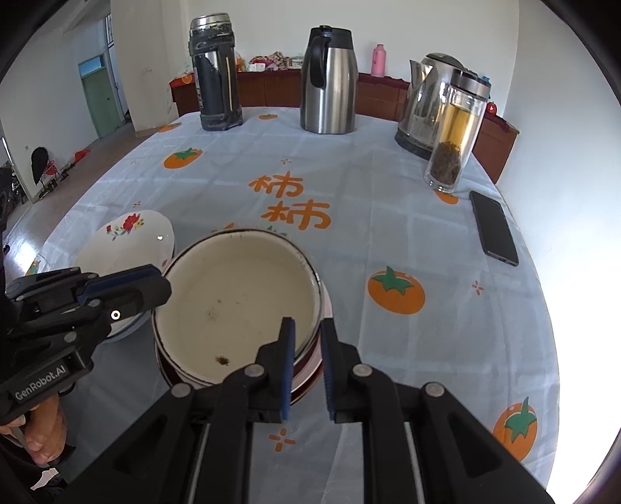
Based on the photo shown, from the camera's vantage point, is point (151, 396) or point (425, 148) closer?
point (151, 396)

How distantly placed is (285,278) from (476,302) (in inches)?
8.85

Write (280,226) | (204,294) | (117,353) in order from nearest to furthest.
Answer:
(204,294) < (117,353) < (280,226)

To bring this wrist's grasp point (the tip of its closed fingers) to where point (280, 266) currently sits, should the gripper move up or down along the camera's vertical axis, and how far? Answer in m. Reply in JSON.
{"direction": "up", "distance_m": 0.036}

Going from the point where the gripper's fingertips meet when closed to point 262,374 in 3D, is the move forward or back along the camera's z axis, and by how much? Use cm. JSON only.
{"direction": "back", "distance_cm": 5.4}

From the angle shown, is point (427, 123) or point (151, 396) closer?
point (151, 396)

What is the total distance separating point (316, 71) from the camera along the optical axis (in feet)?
1.093

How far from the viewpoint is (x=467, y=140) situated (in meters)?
0.268

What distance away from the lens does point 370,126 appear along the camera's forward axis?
52.3 centimetres

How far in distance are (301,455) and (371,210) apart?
0.294 metres

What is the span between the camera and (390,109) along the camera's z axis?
1.658 m

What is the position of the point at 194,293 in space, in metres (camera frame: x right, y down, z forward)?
(-0.076, 0.019, 0.153)

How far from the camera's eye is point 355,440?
147mm

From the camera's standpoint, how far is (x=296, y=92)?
173.4 centimetres

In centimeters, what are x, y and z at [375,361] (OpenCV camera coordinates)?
(6.3, 8.4, 18.9)

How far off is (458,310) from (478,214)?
200mm

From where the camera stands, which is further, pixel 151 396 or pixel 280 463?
pixel 151 396

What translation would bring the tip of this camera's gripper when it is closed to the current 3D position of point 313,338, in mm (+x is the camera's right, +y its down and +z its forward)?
(4, 1, -11)

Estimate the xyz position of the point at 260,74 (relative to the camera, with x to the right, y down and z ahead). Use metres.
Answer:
(-0.401, -1.763, 1.644)

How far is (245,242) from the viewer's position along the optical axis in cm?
16.1

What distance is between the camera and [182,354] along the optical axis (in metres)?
0.126

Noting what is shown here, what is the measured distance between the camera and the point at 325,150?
1.373ft

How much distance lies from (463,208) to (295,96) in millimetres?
2073

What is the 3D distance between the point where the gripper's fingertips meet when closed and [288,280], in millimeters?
37

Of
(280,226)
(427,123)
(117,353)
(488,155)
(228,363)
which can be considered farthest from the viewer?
(488,155)

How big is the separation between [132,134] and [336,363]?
4973 mm

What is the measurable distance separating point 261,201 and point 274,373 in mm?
275
